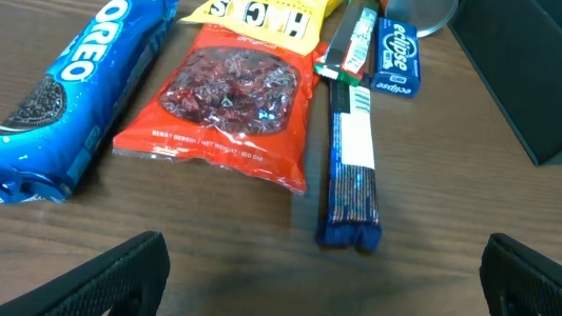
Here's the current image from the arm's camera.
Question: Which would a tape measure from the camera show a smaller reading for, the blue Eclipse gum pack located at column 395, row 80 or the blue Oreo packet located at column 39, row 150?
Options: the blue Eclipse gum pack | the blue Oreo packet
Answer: the blue Oreo packet

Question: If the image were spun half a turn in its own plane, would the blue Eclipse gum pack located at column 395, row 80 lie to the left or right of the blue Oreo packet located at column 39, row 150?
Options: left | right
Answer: left

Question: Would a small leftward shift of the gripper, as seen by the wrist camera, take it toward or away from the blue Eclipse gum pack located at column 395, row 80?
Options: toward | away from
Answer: away from

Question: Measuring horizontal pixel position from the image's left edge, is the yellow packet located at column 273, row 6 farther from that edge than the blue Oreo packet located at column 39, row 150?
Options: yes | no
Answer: yes

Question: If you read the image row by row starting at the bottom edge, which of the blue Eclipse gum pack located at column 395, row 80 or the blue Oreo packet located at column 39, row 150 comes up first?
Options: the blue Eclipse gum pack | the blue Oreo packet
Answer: the blue Oreo packet

